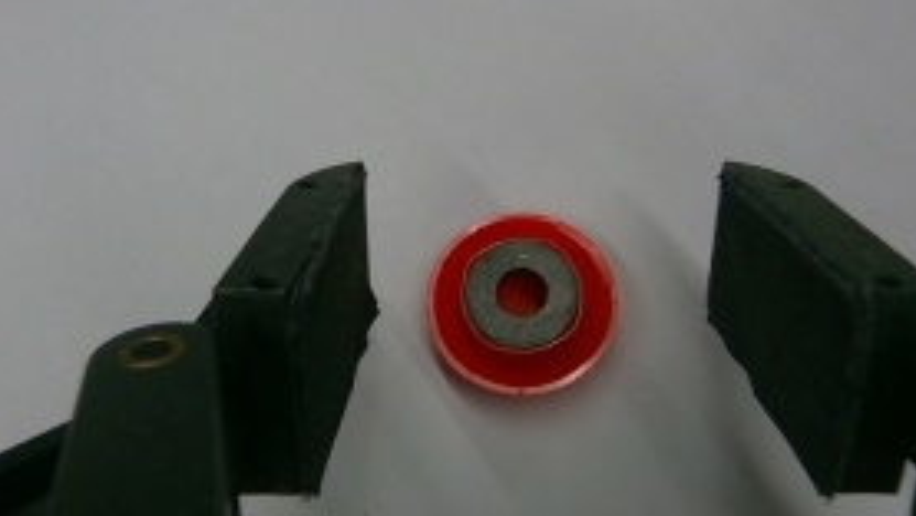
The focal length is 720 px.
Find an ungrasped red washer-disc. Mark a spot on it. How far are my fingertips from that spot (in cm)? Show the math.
Where the fingertips would meet: pixel (538, 213), depth ≈ 11.2 cm
Ungrasped red washer-disc: pixel (524, 302), depth ≈ 11.3 cm
Forward = object depth − fingertip depth = 11.3 − 11.2 = 0.1 cm
Right of the fingertips ≈ -0.2 cm
Down from the fingertips ≈ 1.4 cm
Total distance = √(forward² + right² + down²) = √(0.1² + (-0.2)² + 1.4²) = 1.4 cm
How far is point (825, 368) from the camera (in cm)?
7.1
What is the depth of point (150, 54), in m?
0.147
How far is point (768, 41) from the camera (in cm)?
13.7
